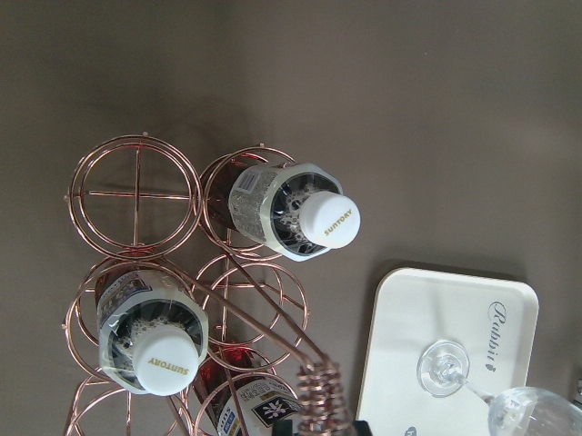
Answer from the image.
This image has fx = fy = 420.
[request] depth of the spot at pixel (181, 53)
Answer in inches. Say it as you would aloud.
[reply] Sixteen inches.
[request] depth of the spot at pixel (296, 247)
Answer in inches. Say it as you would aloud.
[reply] Ten inches.
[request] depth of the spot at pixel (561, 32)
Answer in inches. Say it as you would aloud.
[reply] Twenty-one inches.
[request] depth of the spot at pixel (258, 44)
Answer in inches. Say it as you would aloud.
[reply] Seventeen inches.
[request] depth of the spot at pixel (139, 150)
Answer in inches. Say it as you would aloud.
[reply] Sixteen inches.
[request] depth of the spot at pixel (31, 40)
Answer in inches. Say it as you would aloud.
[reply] Fifteen inches.
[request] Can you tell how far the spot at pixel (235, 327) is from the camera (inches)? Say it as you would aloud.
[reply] Seventeen inches.
